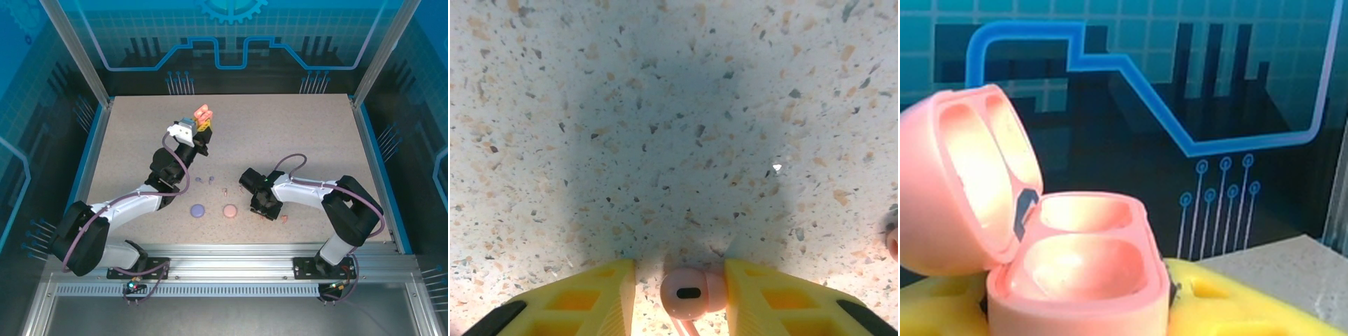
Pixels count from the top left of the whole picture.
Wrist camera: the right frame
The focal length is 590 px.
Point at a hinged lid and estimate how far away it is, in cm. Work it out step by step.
Pixel: (929, 188)
Edge pixels: (915, 104), (986, 270)
Size in pixels = √((986 − 915)² + (270 − 104)²) = 181 px
Physical size ≈ 2.1 cm
Distance from the camera = focal length × physical size ÷ size in pixels = 590 × 2.1 ÷ 181 = 6.8 cm
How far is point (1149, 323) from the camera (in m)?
0.06
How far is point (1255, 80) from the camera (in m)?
0.70
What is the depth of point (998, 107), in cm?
9.5
